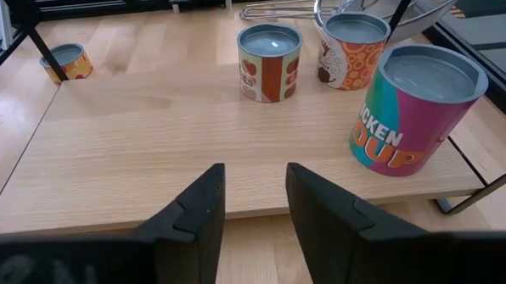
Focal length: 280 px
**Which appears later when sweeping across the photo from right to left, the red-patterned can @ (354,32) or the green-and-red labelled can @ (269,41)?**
the green-and-red labelled can

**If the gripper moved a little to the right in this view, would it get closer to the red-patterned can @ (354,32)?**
yes

